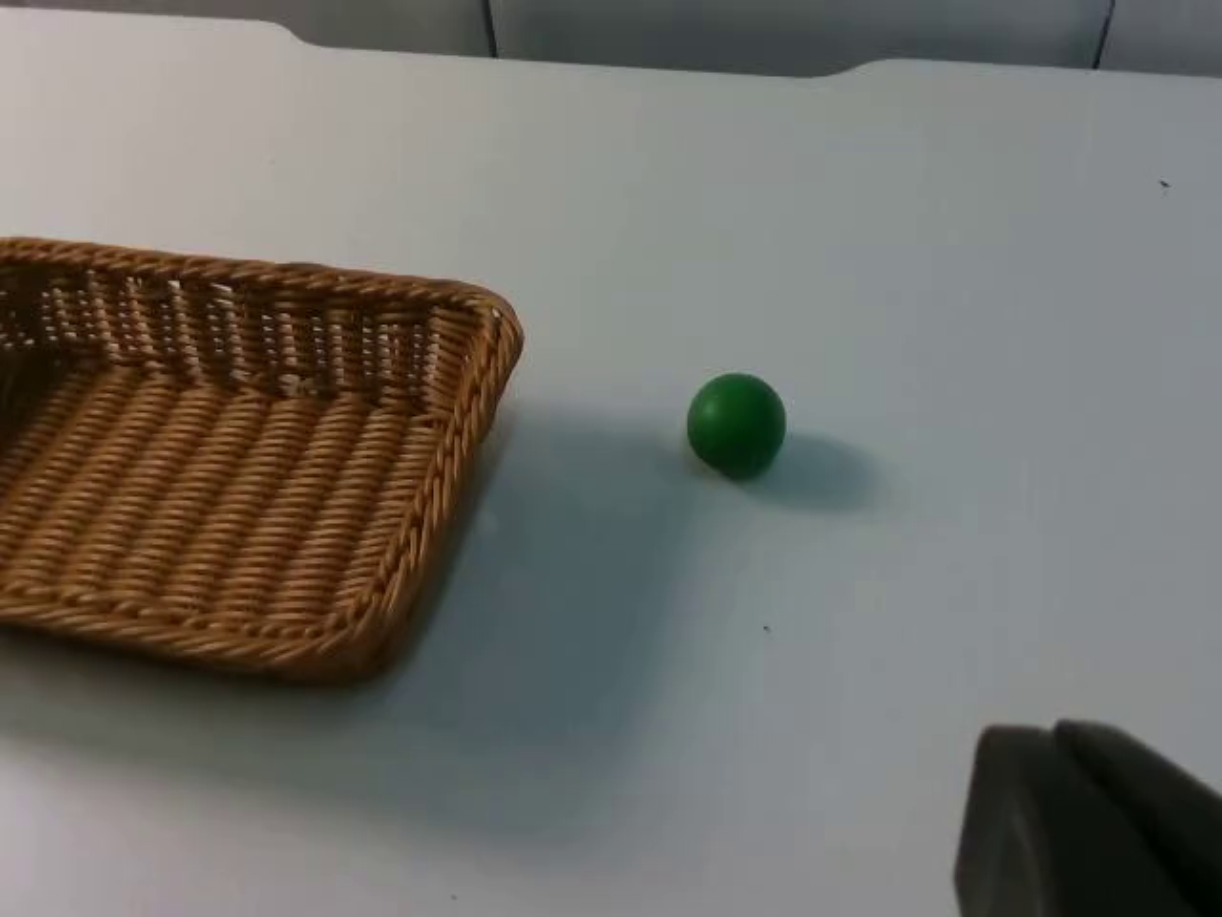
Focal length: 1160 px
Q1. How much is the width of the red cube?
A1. I can't spot any red cube.

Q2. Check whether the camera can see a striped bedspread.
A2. no

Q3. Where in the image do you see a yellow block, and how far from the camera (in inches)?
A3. I don't see the yellow block anywhere in the frame.

